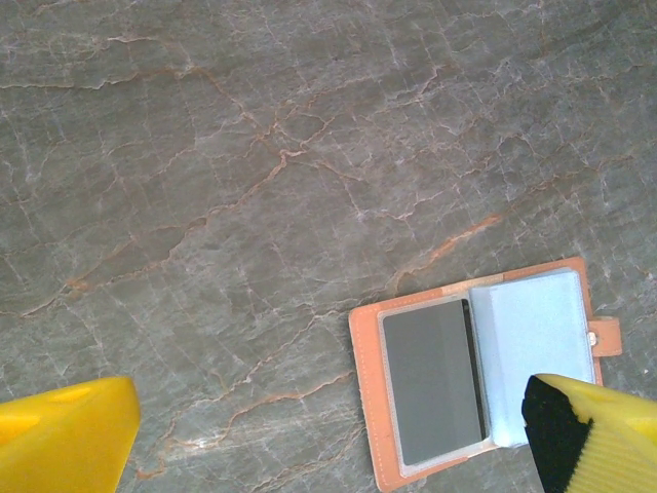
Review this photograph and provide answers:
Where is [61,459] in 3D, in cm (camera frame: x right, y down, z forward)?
(-4.6, 3.7, 7.1)

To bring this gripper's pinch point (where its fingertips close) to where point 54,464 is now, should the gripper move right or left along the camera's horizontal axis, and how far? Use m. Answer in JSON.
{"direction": "left", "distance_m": 0.048}

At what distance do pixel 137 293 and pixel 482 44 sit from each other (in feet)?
0.810

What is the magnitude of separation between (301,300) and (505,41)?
20.4 cm

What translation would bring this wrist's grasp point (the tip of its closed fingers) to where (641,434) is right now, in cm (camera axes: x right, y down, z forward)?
(4.9, -0.5, -3.0)

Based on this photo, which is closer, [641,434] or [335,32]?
[641,434]

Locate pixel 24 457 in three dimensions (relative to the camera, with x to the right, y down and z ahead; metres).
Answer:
(-0.047, 0.033, 0.063)

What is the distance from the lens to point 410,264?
23.5 centimetres

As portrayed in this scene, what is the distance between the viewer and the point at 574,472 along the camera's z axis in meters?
0.075

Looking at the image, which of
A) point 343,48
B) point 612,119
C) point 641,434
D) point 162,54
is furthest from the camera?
point 612,119

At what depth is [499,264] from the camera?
24.8 cm

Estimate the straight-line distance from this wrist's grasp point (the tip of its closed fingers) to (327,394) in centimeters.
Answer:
13.9

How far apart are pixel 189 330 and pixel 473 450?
0.582 feet

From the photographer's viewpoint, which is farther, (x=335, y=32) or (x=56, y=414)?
(x=335, y=32)

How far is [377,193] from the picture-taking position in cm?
23.1

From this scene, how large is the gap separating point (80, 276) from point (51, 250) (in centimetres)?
1.8

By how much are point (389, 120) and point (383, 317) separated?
0.113m

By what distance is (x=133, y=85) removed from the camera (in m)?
0.204

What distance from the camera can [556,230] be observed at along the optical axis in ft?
0.843

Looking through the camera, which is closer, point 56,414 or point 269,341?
point 56,414

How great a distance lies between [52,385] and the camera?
0.195 metres

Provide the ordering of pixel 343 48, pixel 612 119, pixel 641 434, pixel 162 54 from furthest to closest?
pixel 612 119
pixel 343 48
pixel 162 54
pixel 641 434

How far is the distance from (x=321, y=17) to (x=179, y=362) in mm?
203

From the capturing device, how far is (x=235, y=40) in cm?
21.5

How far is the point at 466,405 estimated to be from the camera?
0.232 metres

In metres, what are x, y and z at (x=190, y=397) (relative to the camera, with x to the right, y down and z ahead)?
(-0.069, 0.078, 0.209)

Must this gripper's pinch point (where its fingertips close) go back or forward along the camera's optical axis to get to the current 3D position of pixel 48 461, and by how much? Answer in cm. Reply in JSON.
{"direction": "back", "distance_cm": 2.6}
